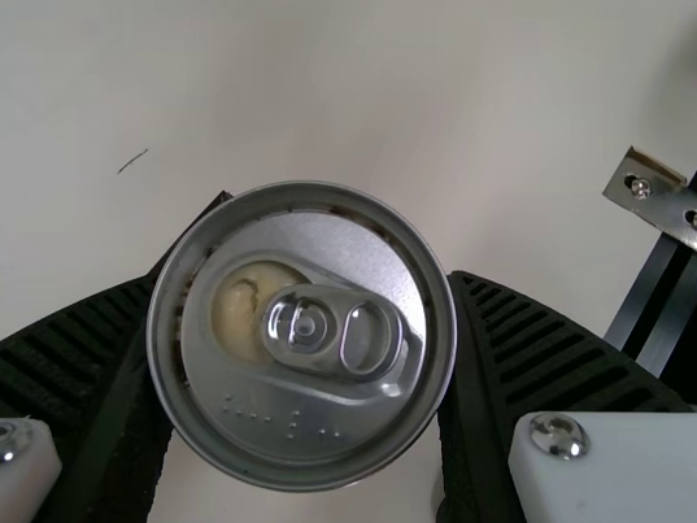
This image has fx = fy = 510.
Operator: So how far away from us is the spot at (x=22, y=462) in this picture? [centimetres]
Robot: The camera is 6.6 centimetres from the spot at (x=22, y=462).
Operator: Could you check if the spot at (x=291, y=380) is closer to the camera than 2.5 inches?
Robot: No
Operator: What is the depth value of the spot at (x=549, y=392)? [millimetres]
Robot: That's 84 millimetres.
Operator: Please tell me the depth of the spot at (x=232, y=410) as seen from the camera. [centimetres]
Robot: 9.5 centimetres.
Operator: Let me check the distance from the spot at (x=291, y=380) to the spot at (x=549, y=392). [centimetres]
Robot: Somewhere around 4.6 centimetres.
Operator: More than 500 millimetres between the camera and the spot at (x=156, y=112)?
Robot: No
